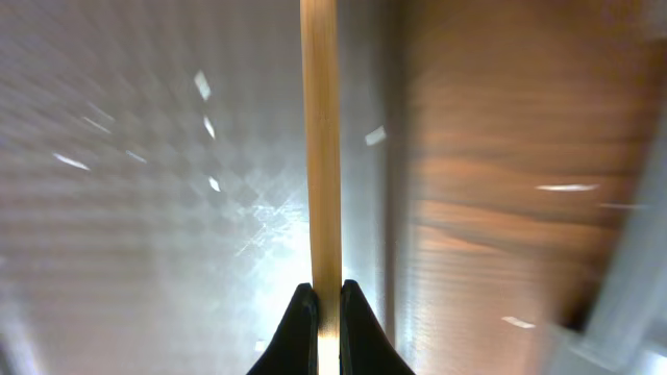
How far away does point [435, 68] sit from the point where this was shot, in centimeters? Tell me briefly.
Point [435, 68] has a depth from the camera of 17.1 cm.
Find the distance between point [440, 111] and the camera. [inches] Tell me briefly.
Relative to the camera, point [440, 111] sits at a depth of 7.0 in.
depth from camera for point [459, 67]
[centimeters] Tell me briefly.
From the lens, point [459, 67] is about 17.0 cm away.
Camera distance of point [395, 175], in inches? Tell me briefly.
Point [395, 175] lies at roughly 7.4 in from the camera.
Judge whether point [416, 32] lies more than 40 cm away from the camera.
nope
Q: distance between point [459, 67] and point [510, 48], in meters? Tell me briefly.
Point [459, 67] and point [510, 48] are 0.025 m apart.
